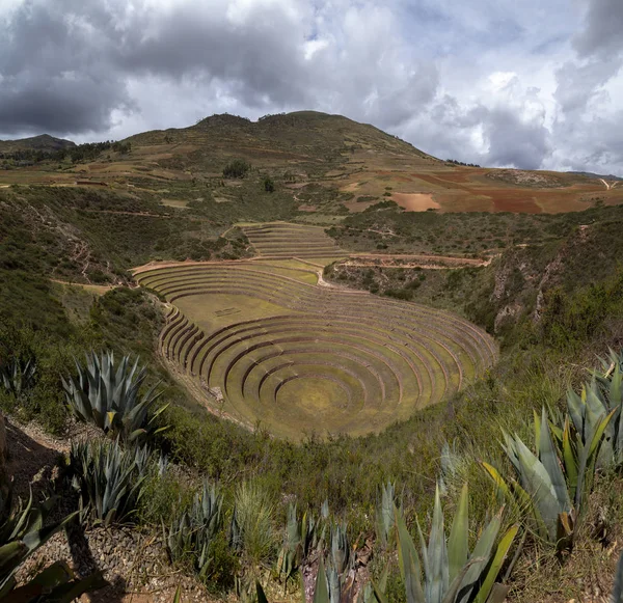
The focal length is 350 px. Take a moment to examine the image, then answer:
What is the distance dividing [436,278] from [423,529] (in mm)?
24688

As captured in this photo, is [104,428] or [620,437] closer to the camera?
[620,437]

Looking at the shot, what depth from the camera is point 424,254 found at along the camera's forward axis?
31484 mm

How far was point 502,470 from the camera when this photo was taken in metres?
2.99

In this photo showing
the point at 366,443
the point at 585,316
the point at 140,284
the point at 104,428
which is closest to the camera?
the point at 104,428

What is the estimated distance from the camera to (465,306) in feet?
72.4

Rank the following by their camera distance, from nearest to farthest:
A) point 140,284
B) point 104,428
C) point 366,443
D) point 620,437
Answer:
point 620,437 → point 104,428 → point 366,443 → point 140,284

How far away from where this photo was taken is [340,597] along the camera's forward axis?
2.34 meters

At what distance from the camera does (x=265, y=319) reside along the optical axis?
2266cm

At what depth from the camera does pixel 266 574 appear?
3.36 meters

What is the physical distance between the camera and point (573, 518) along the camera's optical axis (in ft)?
7.90

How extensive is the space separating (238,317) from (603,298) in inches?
742

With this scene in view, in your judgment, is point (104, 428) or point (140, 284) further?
point (140, 284)

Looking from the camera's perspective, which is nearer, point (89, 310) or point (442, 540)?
point (442, 540)

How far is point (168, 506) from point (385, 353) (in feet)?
55.2

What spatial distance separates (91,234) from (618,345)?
110 feet

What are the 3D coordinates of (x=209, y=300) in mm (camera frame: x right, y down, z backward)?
(-7643, -78, -26266)

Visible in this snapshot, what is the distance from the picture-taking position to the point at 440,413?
8.88m

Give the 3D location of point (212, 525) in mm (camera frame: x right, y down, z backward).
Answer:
(-970, 2193, -3438)

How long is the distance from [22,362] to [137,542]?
4697mm

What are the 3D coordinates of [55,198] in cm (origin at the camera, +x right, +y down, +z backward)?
(-2333, -937, -3203)

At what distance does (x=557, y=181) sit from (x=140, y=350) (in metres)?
74.7

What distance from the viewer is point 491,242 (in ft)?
113
